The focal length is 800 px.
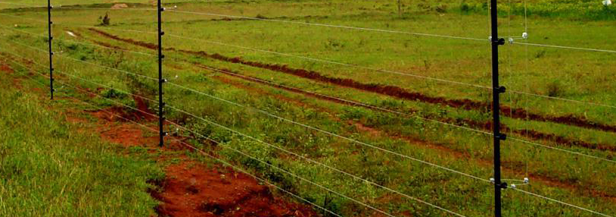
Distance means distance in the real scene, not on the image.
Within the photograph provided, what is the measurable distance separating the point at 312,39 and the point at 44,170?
57.5 ft

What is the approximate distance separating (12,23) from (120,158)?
27588 millimetres

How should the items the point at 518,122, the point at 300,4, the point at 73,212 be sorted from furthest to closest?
the point at 300,4 > the point at 518,122 > the point at 73,212

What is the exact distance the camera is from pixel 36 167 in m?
7.96

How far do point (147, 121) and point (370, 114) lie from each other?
378cm

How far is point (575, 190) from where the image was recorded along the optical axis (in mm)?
9068

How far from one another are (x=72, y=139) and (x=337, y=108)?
5641 mm

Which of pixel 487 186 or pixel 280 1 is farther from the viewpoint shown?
pixel 280 1

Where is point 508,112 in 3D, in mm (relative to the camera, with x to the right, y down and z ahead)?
(3301, 70, 13313)

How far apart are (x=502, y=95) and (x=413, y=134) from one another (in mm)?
2243

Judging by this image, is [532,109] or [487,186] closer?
[487,186]

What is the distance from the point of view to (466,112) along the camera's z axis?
13.3m

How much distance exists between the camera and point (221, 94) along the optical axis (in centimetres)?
1454

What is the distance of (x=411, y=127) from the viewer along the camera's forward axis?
12297 millimetres

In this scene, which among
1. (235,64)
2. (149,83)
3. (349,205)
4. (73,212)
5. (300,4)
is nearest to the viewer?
(73,212)

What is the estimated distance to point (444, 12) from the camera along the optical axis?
33170 millimetres

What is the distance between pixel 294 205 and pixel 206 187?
3.12 ft

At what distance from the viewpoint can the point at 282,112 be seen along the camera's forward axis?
1314cm

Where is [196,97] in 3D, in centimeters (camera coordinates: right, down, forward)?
(-192, -19, 1372)

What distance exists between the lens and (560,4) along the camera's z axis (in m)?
30.7

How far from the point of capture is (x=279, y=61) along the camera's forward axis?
20000 mm

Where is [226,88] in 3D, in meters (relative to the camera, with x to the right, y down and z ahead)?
(-1.60, -0.39, 15.77)

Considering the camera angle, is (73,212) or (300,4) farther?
(300,4)
